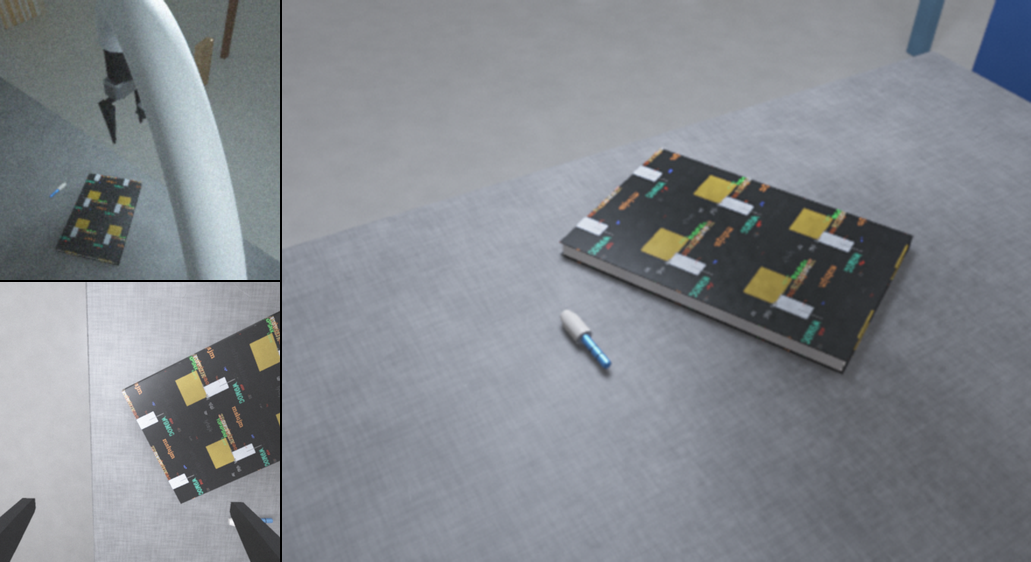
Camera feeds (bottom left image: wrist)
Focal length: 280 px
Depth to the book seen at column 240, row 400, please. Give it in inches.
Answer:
Looks like 12.0 inches.
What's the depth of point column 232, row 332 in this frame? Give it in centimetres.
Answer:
It's roughly 29.6 centimetres from the lens.
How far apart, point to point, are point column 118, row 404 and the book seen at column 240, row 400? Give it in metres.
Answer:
Estimated: 0.135 metres.
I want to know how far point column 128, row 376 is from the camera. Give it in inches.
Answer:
The camera is 12.2 inches from point column 128, row 376.
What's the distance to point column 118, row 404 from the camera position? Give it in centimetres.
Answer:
It's about 31.8 centimetres away.
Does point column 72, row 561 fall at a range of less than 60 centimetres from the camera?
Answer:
no
